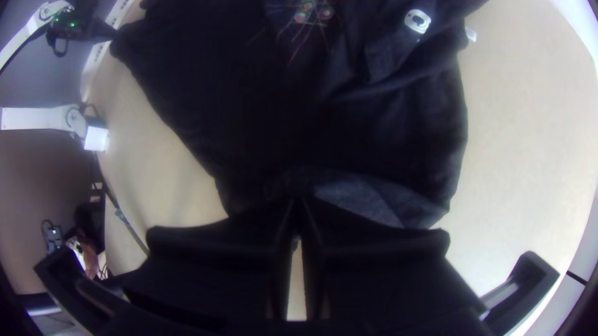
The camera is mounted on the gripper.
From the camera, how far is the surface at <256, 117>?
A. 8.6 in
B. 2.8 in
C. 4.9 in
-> A. 8.6 in
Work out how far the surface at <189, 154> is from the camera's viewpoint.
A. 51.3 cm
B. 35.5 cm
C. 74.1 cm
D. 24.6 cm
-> D. 24.6 cm
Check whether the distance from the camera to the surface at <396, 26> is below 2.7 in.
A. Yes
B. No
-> B. No
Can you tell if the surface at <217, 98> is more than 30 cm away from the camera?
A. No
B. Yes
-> A. No
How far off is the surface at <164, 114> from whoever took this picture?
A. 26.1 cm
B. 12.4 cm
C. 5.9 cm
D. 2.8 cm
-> A. 26.1 cm
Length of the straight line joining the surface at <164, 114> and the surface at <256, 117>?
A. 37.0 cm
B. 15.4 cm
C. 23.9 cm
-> B. 15.4 cm
